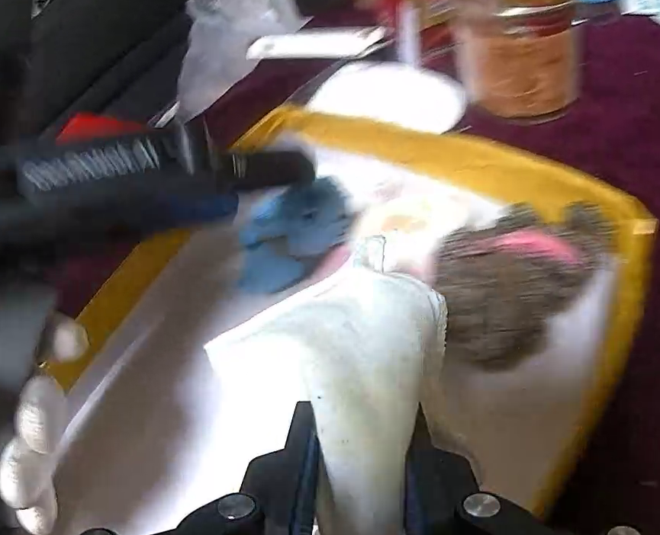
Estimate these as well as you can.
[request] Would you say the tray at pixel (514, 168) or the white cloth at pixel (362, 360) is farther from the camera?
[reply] The tray.
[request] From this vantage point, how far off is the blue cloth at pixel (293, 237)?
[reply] Approx. 230 mm.
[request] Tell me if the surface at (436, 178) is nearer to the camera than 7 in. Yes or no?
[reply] No.
